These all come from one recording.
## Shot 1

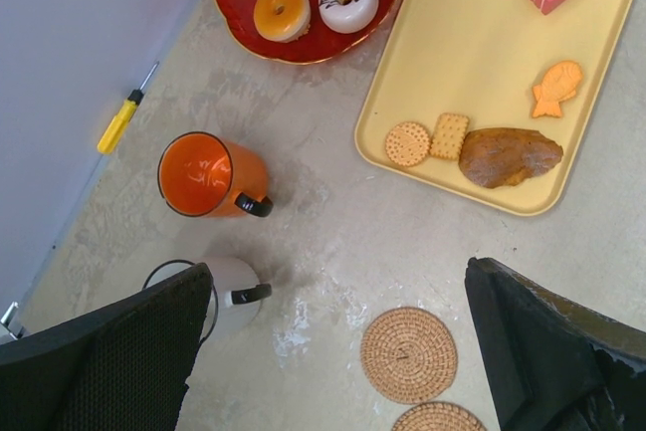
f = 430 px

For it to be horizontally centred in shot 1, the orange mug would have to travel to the right.
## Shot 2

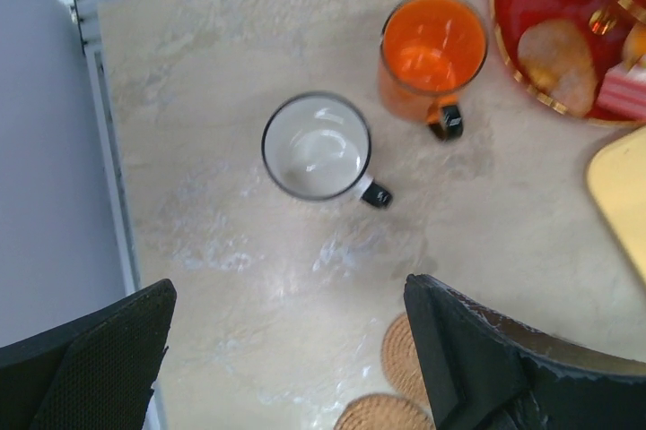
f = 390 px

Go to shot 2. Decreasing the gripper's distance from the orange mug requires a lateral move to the right.
